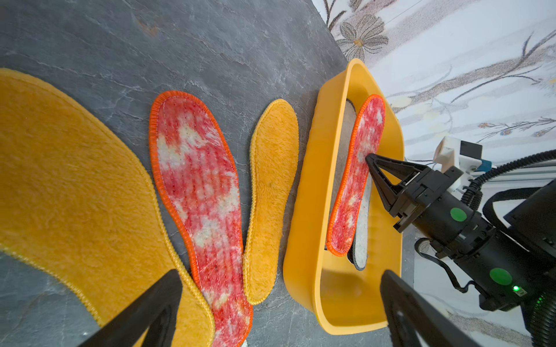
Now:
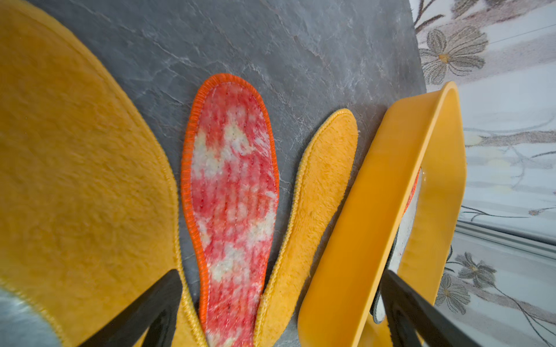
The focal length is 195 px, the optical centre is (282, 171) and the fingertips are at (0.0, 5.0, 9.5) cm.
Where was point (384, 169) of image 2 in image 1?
[320, 136]
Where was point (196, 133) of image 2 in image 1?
[157, 137]
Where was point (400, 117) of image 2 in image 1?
[325, 96]
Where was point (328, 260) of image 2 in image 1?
[295, 220]
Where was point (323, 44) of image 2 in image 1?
[246, 54]
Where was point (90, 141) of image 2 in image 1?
[79, 154]
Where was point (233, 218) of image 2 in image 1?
[203, 196]
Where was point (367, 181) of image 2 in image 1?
[312, 152]
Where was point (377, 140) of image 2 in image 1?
[314, 118]
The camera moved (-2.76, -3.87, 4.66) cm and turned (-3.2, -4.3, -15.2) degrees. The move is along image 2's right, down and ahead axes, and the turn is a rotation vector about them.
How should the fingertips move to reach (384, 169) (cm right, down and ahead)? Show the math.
Same point in image 1: (320, 136)
Lens distortion: small
Without the rotation = (320, 136) rotated by (3.2, 4.3, 15.2) degrees = (345, 138)
Shift in x = 345 - 384 = -39 px
Pixels from centre = 345 - 282 = 63 px
Depth = (focal length * move right - pixels from centre * move ahead) / shift = (195 * (-2.76) - 63 * 4.66) / (-39) = (-538.2 - 293.58) / (-39) = -831.78 / (-39) = 21.3 cm
Right of the camera = (x - centre x) * depth / focal length = (384 - 282) * 21.3 / 195 = 11.1 cm
Down from the camera = (y - centre y) * depth / focal length = (169 - 171) * 21.3 / 195 = -0.2 cm
Offset = (right, down, depth) - fingertips = (11.1, -0.2, 21.3) - (0.0, 5.0, 9.5) = (11.1, -5.2, 11.8) cm
Would closing now pinch that exact spot? no
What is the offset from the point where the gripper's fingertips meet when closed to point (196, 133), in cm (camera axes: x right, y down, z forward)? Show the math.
Same point in image 1: (157, 137)
Lens distortion: small
Without the rotation = (157, 137) rotated by (3.2, 4.3, 15.2) degrees = (189, 98)
Shift in y = 98 - 133 = -35 px
Pixels from centre = 98 - 171 = -73 px
Depth = (focal length * move down - pixels from centre * move ahead) / shift = (195 * (-3.87) - (-73) * 4.66) / (-35) = (-754.65 - (-340.18)) / (-35) = -414.47 / (-35) = 11.8 cm
Right of the camera = (x - centre x) * depth / focal length = (196 - 282) * 11.8 / 195 = -5.2 cm
Down from the camera = (y - centre y) * depth / focal length = (133 - 171) * 11.8 / 195 = -2.3 cm
Offset = (right, down, depth) - fingertips = (-5.2, -2.3, 11.8) - (0.0, 5.0, 9.5) = (-5.2, -7.3, 2.3) cm
Would closing now pinch that exact spot? no
